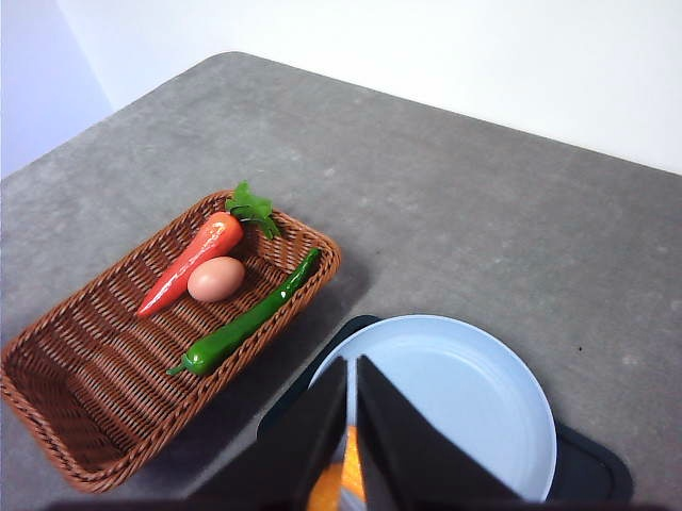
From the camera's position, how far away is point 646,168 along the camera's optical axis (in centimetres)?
59.9

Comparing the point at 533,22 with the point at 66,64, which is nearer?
the point at 533,22

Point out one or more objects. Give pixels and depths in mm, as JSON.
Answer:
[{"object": "plate", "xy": [469, 395], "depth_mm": 418}]

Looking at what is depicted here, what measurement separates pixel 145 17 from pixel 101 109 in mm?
290

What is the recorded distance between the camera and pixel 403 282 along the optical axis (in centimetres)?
52.0

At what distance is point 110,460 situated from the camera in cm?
39.3

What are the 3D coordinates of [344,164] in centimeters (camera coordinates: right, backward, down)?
(-0.7, -67.4, -12.6)

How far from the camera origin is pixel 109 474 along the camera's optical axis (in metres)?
0.35

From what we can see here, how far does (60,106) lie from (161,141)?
56.9 cm

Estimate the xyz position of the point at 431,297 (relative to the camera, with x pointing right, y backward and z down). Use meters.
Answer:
(0.085, -0.503, 0.046)

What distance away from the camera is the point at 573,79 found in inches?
23.42

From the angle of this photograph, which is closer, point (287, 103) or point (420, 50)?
point (420, 50)

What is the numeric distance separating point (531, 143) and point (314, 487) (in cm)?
66.5

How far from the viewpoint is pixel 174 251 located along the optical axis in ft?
1.73

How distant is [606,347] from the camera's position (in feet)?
1.46

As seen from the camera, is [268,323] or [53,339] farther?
[53,339]

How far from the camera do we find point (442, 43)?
0.67 meters

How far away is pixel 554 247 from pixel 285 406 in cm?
33.3
